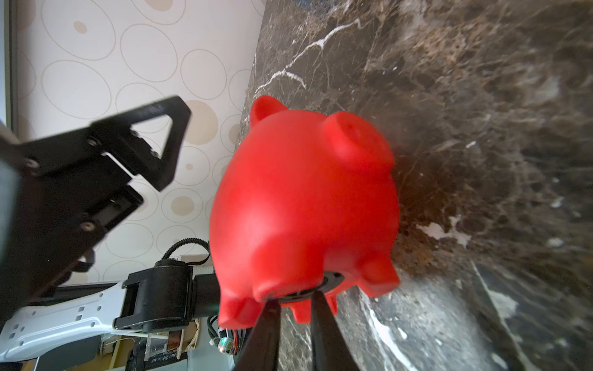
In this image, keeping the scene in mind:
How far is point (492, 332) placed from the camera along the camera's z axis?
0.286ft

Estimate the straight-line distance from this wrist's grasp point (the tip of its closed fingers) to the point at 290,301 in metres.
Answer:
0.004

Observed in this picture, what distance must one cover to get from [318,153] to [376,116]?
0.095 meters

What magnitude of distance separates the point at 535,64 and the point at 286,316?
0.829ft

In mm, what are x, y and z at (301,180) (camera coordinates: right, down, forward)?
(3, -2, 80)

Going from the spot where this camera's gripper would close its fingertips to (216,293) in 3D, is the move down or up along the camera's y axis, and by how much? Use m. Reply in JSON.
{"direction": "down", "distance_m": 0.120}

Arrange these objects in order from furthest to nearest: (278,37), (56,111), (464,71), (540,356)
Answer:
1. (56,111)
2. (278,37)
3. (464,71)
4. (540,356)

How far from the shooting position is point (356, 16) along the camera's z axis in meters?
0.190

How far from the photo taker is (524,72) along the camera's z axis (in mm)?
89

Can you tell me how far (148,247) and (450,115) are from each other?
719 mm

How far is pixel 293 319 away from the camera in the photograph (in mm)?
213

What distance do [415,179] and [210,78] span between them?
548 mm

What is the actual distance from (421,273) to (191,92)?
1.891 ft

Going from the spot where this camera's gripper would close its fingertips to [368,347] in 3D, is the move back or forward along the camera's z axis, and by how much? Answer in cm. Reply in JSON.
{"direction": "forward", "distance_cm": 4.0}

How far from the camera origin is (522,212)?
0.084 metres

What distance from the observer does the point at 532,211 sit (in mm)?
82

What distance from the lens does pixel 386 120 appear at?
0.482 ft

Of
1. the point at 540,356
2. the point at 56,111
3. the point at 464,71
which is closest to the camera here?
the point at 540,356

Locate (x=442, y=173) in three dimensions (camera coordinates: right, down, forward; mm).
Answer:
(79, -6, 111)

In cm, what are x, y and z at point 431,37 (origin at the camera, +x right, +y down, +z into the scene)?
(8.4, -8.4, 12.7)

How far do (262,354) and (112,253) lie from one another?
696 mm

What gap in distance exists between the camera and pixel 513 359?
8.1 centimetres

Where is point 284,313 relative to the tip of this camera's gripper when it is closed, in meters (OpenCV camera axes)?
(-0.012, 0.082, 0.134)

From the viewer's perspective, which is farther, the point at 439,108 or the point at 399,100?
the point at 399,100

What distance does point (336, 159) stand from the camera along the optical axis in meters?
0.084

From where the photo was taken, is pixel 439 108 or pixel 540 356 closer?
pixel 540 356

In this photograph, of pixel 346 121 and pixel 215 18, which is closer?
pixel 346 121
